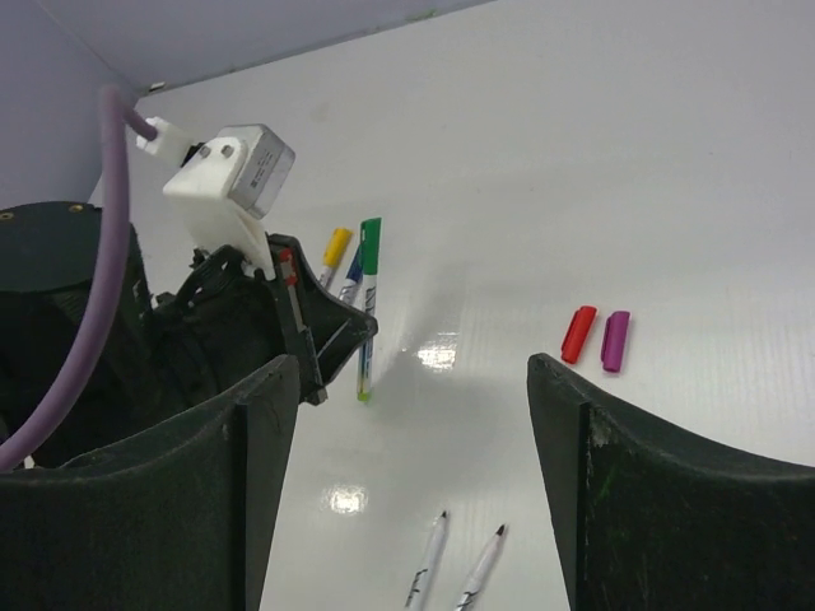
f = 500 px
Tell me whether the blue-capped pen at [349, 289] is left or right of the red cap at [583, 317] in the image.

left

Getting the purple cap at [613, 350] to the yellow-capped pen at [335, 251] means moving it which way on screen, right or left?

left

In the image, to move the yellow-capped pen at [335, 251] to the purple cap at [613, 350], is the direction down or up?

down

